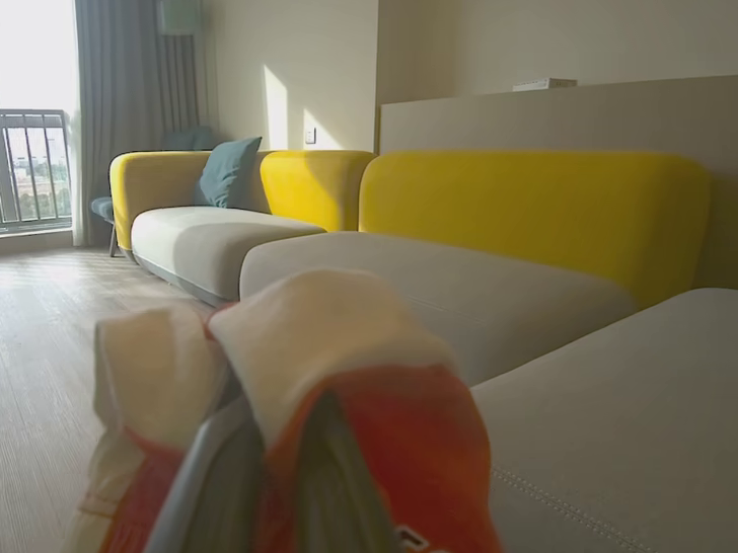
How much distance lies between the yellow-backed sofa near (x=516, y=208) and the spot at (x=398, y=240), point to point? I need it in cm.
Approximately 37.5 centimeters.
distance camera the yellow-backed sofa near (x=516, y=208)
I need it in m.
Estimated at 1.592 meters.
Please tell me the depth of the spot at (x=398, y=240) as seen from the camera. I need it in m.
I'd say 1.710 meters.
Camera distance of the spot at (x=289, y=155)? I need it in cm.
About 237.8 centimeters from the camera.
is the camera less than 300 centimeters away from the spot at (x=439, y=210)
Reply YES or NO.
YES
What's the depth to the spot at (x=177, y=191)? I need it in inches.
106.4 inches, roughly.
